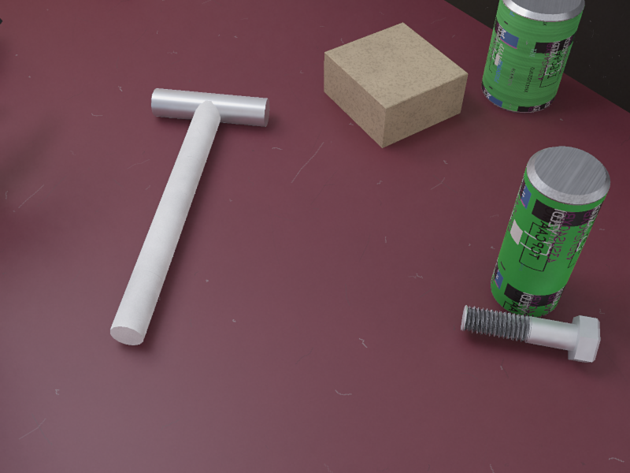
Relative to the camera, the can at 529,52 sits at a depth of 644 mm.
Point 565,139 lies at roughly 676 mm from the camera.
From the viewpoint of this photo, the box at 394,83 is 653 mm away.
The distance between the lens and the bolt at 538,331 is 508 mm.
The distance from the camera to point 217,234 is 598 mm.
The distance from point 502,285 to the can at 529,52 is 239 mm.
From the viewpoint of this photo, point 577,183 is 449 mm away.
